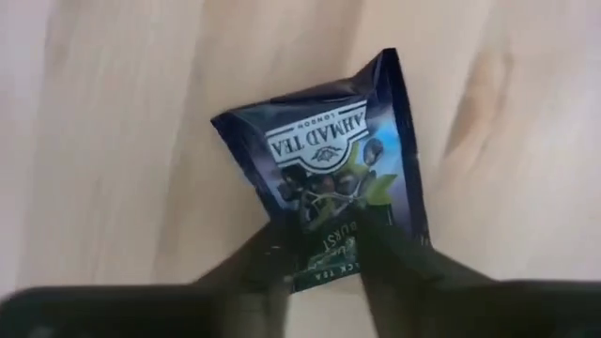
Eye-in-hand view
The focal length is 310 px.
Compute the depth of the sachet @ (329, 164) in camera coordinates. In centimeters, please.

8.6 centimeters

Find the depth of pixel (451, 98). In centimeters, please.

10.4 centimeters

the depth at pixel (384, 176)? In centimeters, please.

8.9 centimeters

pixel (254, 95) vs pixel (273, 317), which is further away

pixel (254, 95)

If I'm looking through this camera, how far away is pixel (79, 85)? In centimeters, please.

9.8 centimeters

